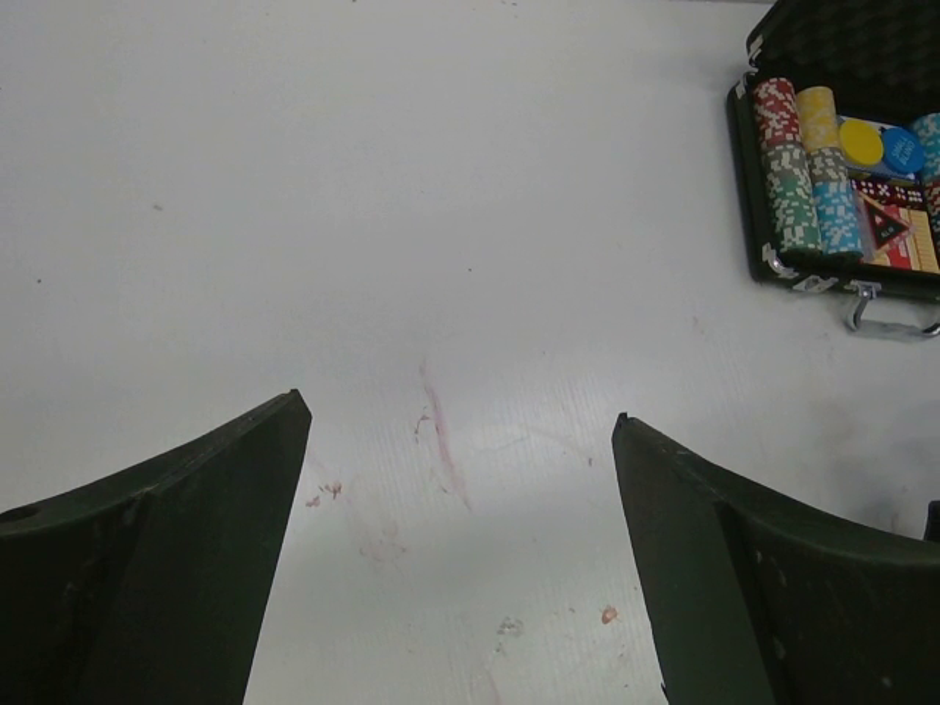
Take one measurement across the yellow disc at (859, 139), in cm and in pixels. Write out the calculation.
Physical size ≈ 5.0 cm
Opposite edges: (850, 120), (872, 164)
Size in the image = sqrt((872 - 850)^2 + (164 - 120)^2) = 49 px
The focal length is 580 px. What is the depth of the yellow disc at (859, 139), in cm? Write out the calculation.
Distance from the camera = focal length * physical size / size in the image = 580 * 5.0 / 49 = 59.2 cm
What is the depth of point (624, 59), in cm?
54.9
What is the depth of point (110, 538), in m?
0.074
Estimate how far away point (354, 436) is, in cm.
39.3
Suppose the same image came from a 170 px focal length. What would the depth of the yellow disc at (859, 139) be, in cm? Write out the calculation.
Distance from the camera = focal length * physical size / size in the image = 170 * 5.0 / 49 = 17.3 cm
